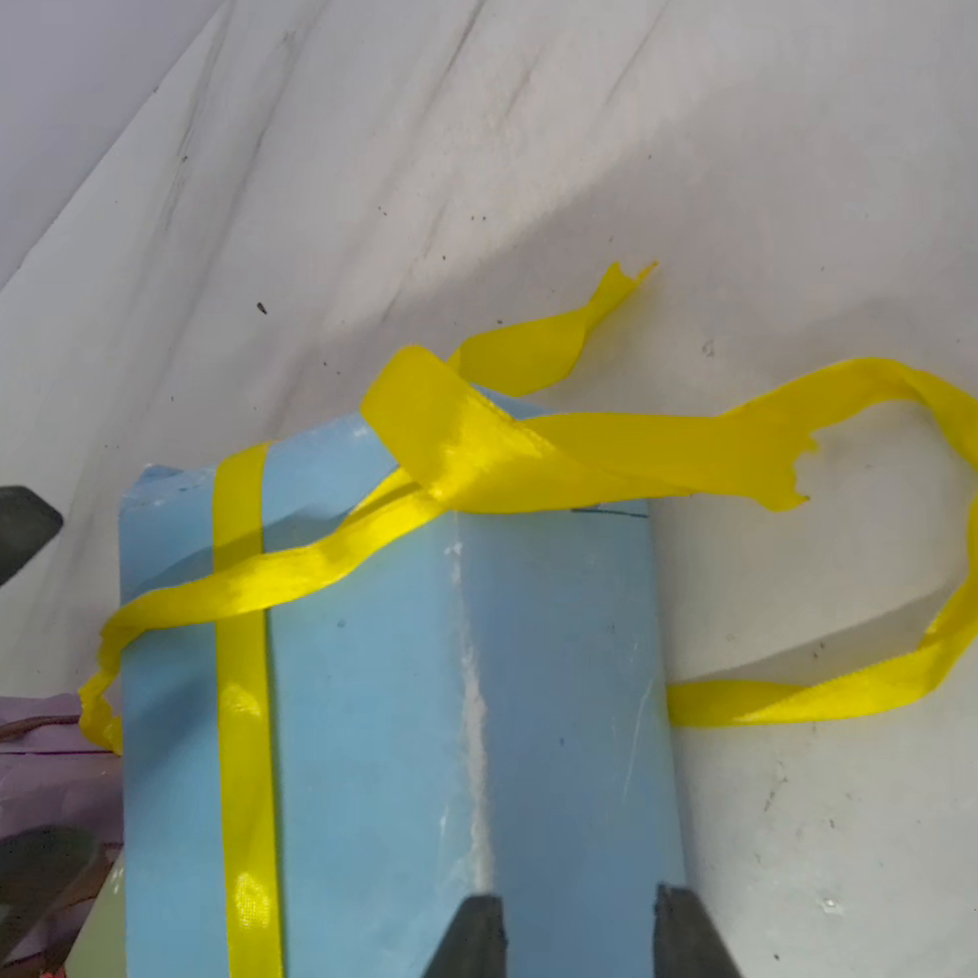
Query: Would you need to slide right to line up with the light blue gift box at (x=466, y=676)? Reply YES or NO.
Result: NO
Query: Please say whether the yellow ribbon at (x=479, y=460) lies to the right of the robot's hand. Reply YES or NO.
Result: NO
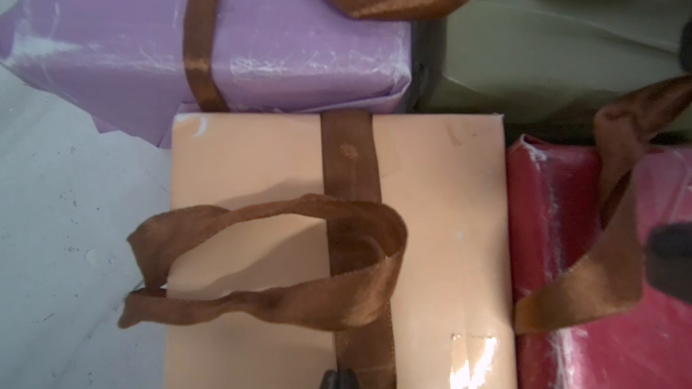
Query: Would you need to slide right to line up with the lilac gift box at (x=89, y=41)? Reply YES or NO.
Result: NO
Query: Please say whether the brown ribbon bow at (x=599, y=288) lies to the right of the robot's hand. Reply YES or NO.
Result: YES
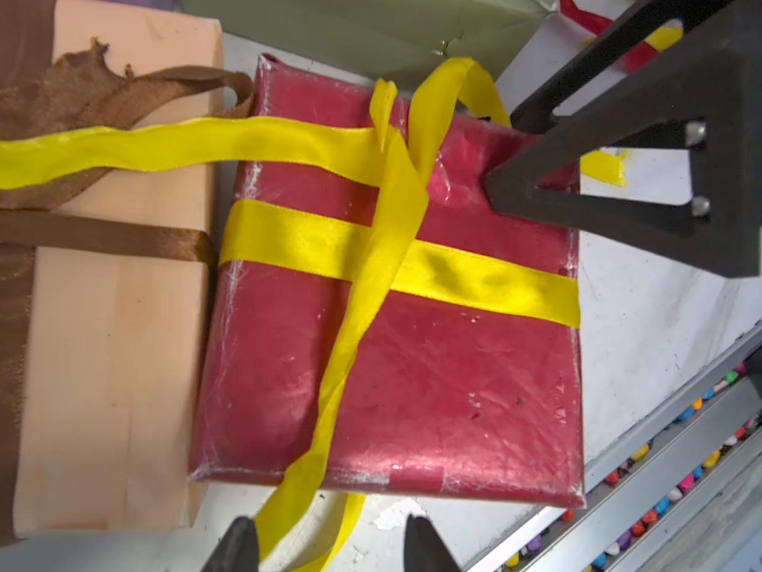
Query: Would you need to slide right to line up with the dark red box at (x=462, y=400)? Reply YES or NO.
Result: YES
